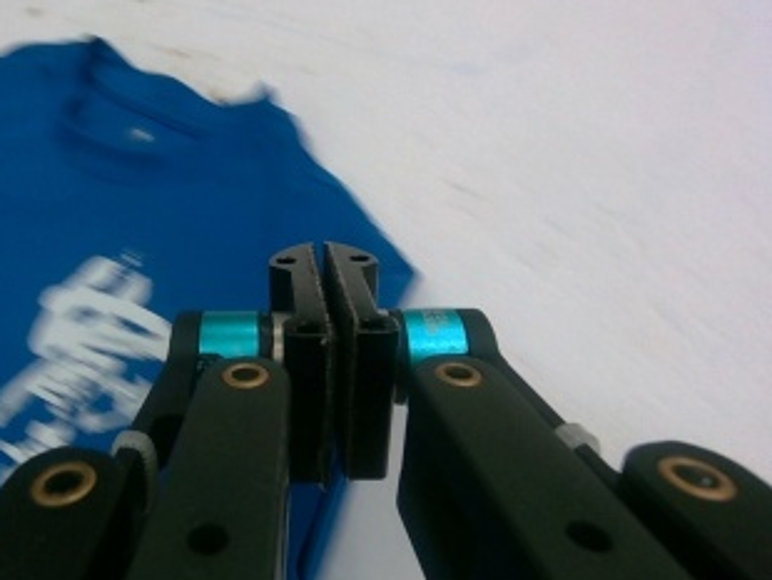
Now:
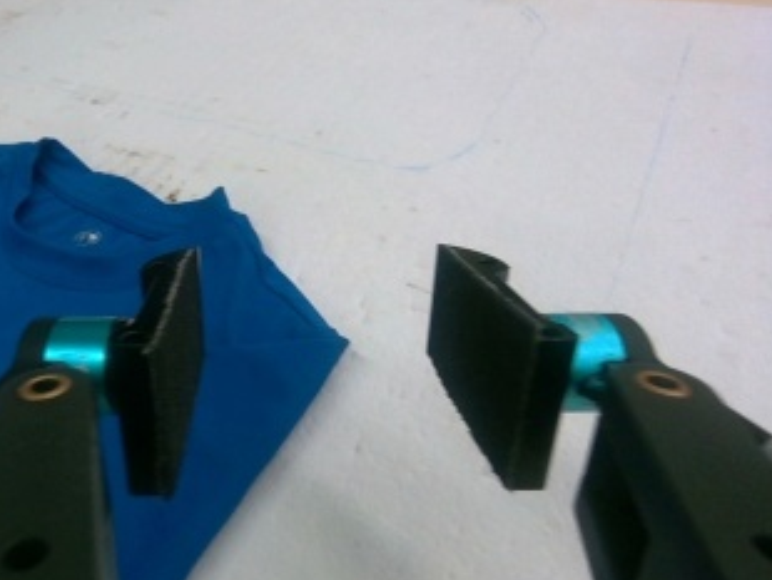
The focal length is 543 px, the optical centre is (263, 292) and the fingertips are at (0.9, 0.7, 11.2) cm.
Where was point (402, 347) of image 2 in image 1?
[454, 252]
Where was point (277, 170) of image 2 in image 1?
[321, 69]
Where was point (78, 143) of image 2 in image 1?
[119, 39]
